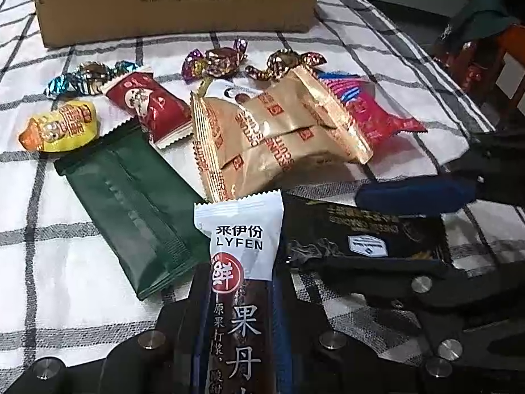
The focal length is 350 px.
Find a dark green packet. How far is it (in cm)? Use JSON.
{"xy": [133, 195], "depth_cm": 15.7}
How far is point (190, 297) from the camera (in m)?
0.100
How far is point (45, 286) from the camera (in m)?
0.132
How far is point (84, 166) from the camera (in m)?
0.163
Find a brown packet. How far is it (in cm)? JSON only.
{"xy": [246, 141], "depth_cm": 15.9}
